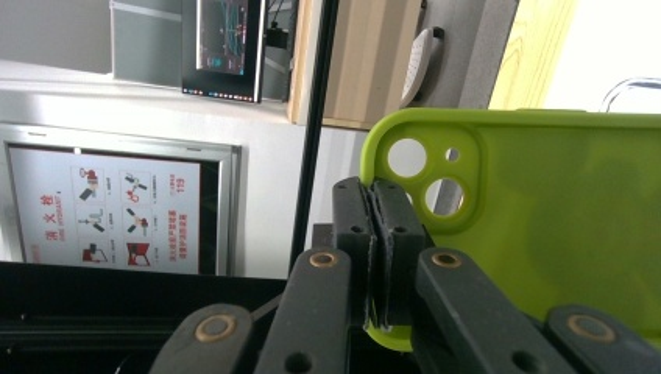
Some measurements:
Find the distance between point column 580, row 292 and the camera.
0.117 m.
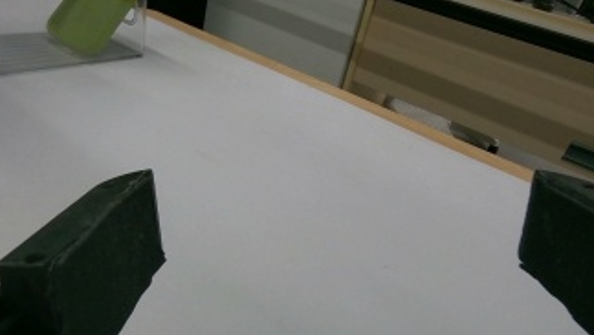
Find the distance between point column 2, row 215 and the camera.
0.207 m.
